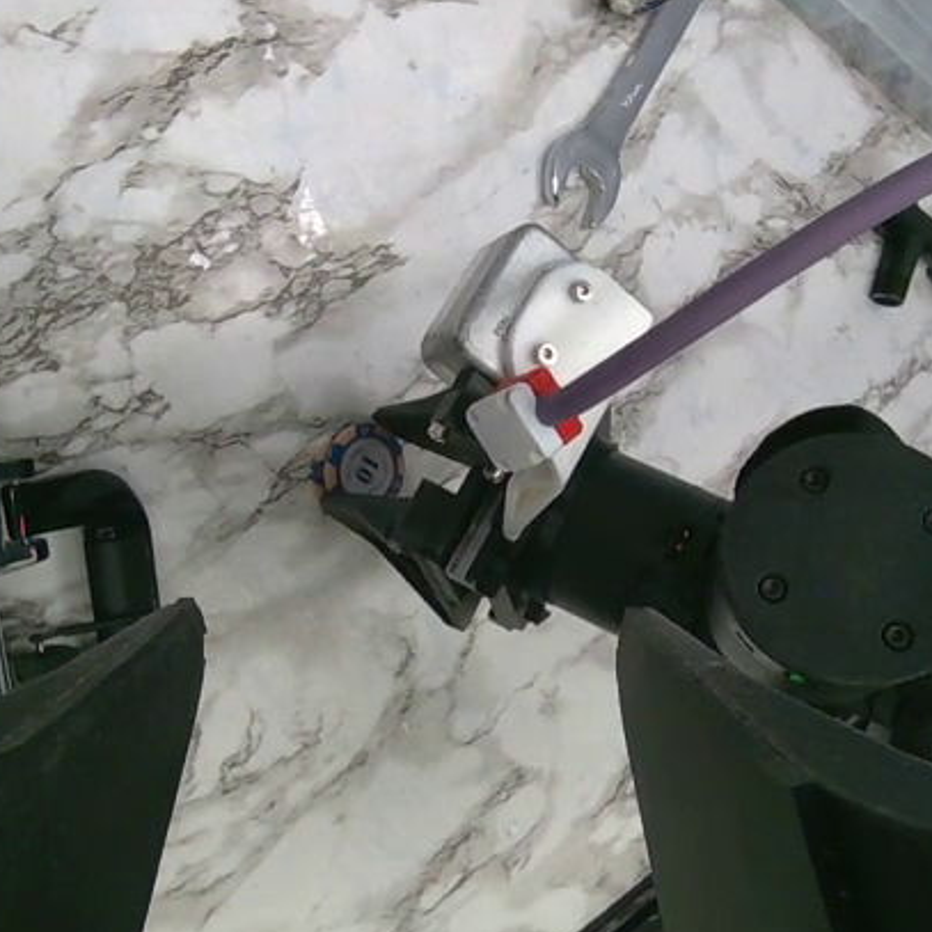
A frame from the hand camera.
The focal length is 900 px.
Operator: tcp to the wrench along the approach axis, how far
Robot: 0.332 metres
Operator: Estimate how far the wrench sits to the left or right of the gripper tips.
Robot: right 0.074 metres
